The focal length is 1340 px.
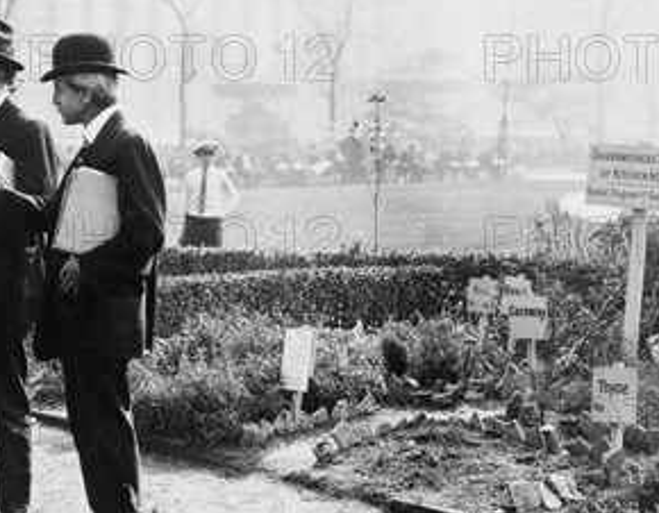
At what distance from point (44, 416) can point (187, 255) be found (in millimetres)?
4888

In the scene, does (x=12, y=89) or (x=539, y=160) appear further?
(x=539, y=160)

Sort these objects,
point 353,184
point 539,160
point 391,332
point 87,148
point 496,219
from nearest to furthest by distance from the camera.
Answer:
point 87,148, point 391,332, point 496,219, point 353,184, point 539,160

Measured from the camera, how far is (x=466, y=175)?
1520 inches

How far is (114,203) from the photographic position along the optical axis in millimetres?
5345

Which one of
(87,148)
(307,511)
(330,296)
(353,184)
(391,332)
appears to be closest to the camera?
(87,148)

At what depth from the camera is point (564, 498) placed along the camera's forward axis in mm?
6461

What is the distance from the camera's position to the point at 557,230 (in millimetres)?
12140

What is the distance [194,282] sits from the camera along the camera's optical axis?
1069 centimetres

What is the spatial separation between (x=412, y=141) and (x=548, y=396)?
1100 inches

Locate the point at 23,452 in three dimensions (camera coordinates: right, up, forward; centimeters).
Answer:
(-134, -86, 583)

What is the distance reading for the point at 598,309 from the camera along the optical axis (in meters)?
10.2

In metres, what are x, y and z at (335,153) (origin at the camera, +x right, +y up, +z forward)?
(0.15, 2.79, 36.04)

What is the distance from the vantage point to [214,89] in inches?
1888

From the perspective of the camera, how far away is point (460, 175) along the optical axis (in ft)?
128

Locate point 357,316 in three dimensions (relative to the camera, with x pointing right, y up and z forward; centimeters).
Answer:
(24, -51, 1151)

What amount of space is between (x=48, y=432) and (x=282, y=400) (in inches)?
57.1

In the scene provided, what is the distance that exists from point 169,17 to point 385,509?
46.5 m

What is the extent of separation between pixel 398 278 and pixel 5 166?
6309mm

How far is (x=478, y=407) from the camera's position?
887 cm

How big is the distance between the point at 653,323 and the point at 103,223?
18.3ft

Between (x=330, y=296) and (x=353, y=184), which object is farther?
(x=353, y=184)

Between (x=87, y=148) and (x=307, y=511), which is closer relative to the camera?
(x=87, y=148)
